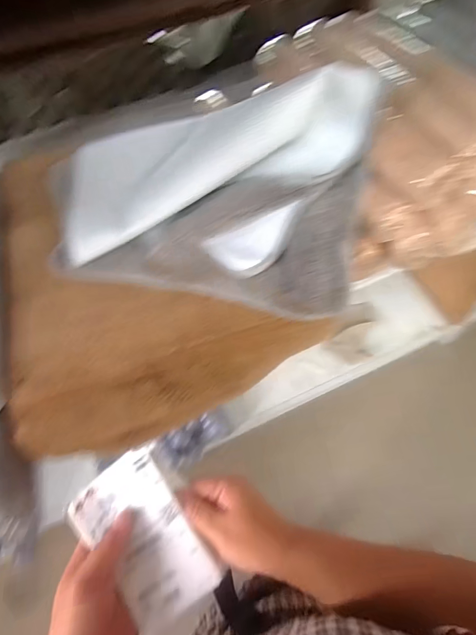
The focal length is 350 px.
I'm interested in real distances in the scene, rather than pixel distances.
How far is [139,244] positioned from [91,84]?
0.839 meters

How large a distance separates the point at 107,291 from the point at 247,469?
0.876m

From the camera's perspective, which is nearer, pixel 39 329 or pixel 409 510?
pixel 39 329

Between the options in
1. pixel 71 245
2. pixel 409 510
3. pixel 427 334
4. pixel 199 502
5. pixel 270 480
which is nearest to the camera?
pixel 199 502

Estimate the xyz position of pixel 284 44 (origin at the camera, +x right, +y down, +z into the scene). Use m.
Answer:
(0.102, -0.605, 0.785)

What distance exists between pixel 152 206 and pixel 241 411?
2.870 ft

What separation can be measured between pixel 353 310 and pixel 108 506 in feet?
4.528

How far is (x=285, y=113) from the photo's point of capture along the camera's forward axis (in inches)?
22.60

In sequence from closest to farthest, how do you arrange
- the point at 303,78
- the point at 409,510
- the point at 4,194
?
the point at 303,78 → the point at 4,194 → the point at 409,510

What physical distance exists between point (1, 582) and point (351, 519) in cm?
123.4

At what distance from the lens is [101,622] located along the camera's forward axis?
288 millimetres

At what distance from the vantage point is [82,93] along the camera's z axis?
1.147 m

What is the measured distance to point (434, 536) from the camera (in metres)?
0.998

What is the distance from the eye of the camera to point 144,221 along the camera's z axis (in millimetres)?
660

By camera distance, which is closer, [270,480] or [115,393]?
[115,393]

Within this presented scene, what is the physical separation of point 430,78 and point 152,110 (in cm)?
86.7

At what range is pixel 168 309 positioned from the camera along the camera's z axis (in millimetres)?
598

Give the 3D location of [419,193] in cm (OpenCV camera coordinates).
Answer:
(28.2, -19.2, 55.2)

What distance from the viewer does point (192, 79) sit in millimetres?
1289

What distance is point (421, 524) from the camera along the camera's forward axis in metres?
1.016

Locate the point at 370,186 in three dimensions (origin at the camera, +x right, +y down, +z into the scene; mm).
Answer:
(225, -222, 601)

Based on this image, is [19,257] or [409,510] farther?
[409,510]

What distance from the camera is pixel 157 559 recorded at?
0.323m
